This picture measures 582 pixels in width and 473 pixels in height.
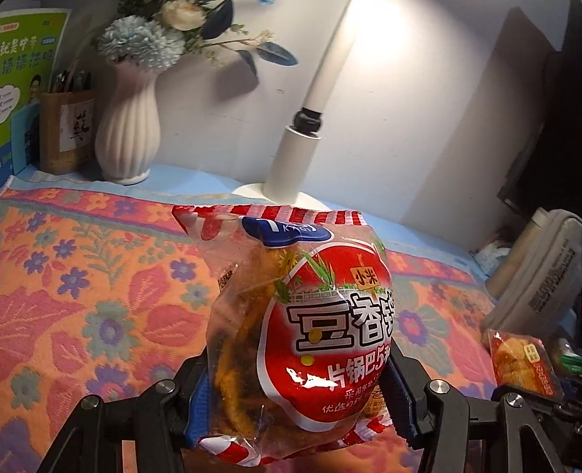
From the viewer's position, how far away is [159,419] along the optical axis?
57 millimetres

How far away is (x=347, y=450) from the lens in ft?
0.448

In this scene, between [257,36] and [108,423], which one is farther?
[257,36]

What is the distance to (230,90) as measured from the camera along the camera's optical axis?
349 millimetres

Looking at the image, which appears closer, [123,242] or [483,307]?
[123,242]

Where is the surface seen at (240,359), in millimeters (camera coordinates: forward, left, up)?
(83, 17, -40)

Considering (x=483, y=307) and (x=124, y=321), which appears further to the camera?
(x=483, y=307)

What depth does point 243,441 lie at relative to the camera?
0.074 metres

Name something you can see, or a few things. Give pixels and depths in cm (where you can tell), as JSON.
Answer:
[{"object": "flowered cloth", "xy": [52, 303]}, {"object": "green book", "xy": [16, 86]}, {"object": "lamp", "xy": [296, 161], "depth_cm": 33.9}, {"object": "red snack bag", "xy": [309, 330], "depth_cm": 8.1}, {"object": "vase", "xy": [127, 135], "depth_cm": 27.4}]

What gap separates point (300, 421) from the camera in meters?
0.074

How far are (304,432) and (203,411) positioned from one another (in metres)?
0.035

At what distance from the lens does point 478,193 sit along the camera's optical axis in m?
0.470

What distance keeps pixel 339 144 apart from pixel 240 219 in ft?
1.188

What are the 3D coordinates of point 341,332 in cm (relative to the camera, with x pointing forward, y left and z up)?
(8.0, -1.6, -3.0)

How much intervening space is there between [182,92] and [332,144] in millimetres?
244

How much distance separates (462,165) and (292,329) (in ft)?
1.678

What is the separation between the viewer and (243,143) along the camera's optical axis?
398 millimetres

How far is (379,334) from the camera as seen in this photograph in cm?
8.3
